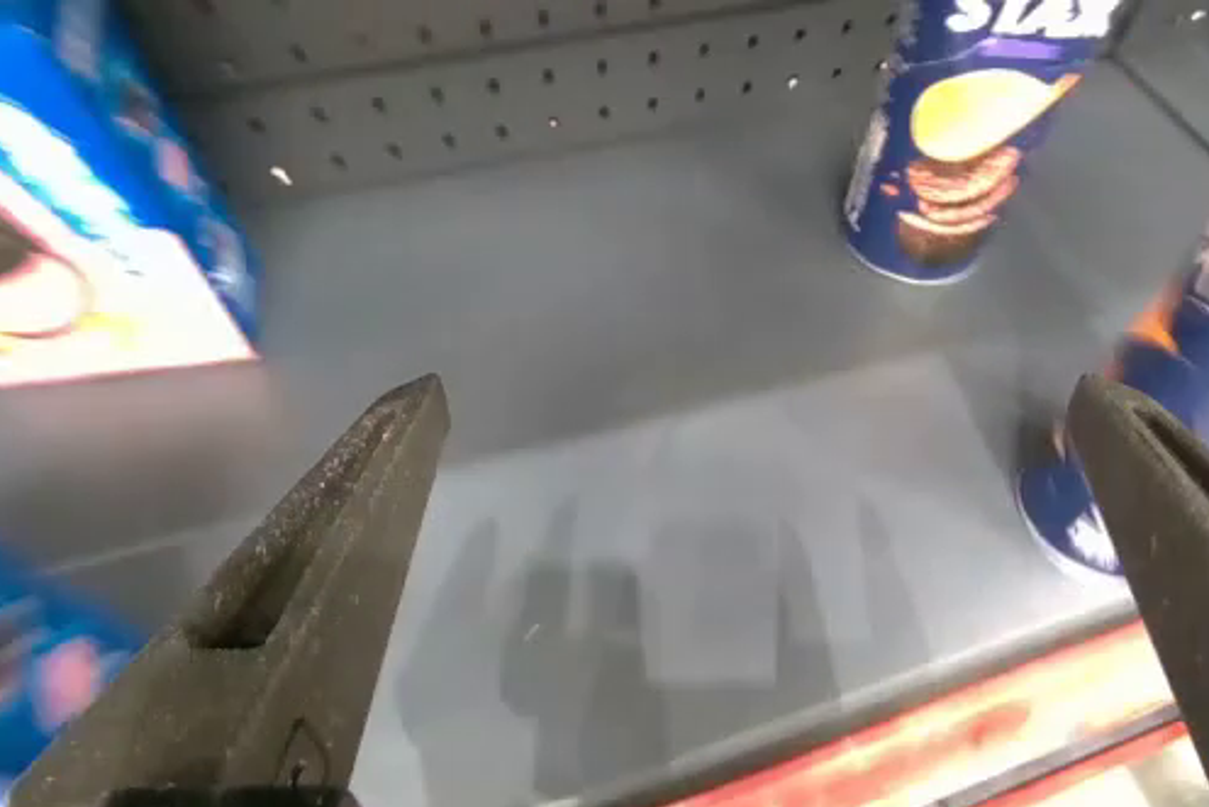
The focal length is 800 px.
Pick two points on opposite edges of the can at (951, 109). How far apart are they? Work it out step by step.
True span ≈ 6.2 cm
Endpoints: (887, 74), (1028, 153)
Apparent span = sqrt((1028 - 887)^2 + (153 - 74)^2) = 162 px
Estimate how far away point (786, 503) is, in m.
0.288
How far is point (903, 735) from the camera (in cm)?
25.0
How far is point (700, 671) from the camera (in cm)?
25.3
